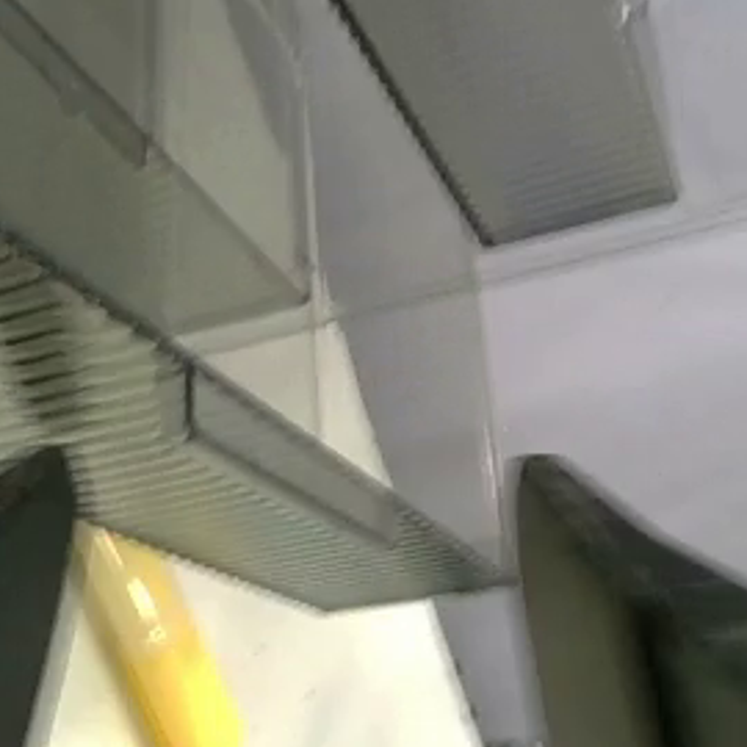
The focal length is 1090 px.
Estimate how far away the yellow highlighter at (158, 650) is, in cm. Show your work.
Physical span ≈ 2.1 cm
Edges: (120, 669), (197, 632)
Apparent span = √((197 - 120)² + (669 - 632)²) = 85 px
Depth = focal length · physical span / apparent span = 1090 · 2.1 / 85 = 26.9 cm
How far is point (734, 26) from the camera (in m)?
0.480
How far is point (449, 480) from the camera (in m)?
0.261
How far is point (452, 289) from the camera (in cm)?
28.7
